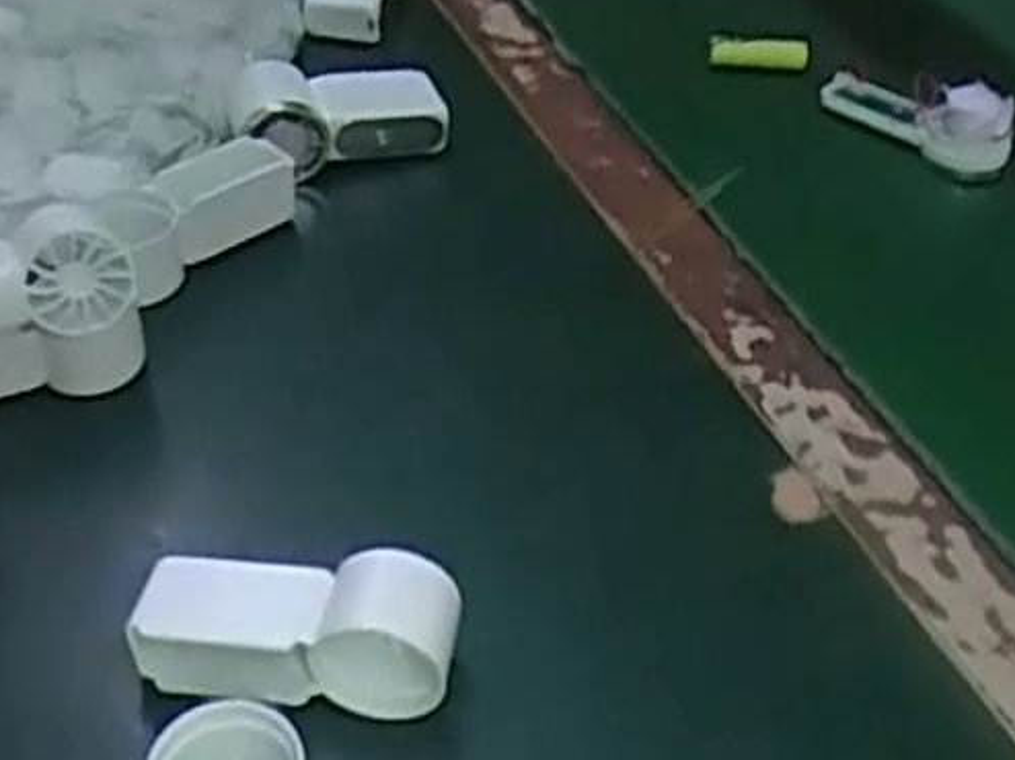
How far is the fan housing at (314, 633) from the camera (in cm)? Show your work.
Opposite edges: (136, 602), (456, 642)
Real size: about 9.6 cm
Apparent size = sqrt((456 - 136)^2 + (642 - 602)^2) = 322 px
Focal length: about 1410 px
Distance from the camera = focal length * real size / apparent size = 1410 * 9.6 / 322 = 42.0 cm
